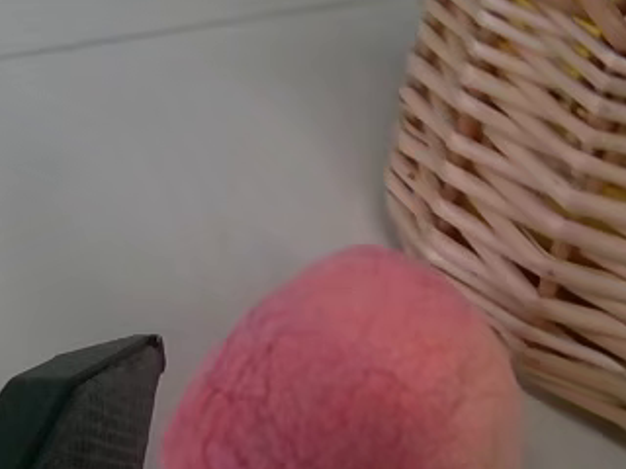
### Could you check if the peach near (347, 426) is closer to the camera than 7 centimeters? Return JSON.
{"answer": false}

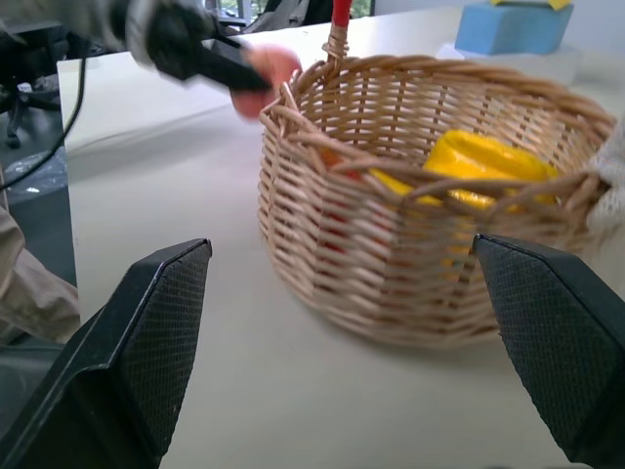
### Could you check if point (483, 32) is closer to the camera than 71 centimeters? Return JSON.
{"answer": true}

